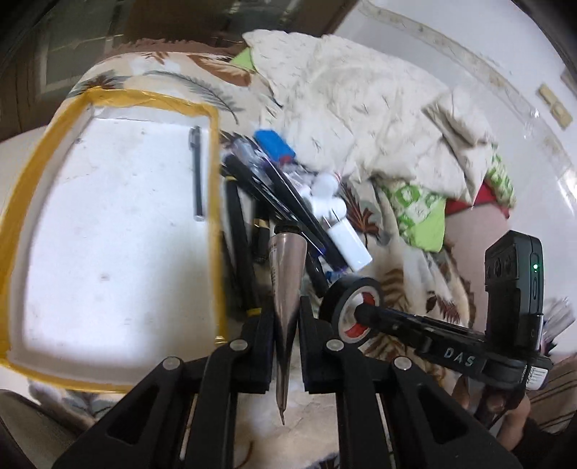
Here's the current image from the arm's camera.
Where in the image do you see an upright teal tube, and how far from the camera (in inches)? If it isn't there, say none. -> none
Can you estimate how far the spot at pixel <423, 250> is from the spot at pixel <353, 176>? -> approximately 7.7 in
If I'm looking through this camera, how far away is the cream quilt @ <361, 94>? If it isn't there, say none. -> approximately 12.6 in
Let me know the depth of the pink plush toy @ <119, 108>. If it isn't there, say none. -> none
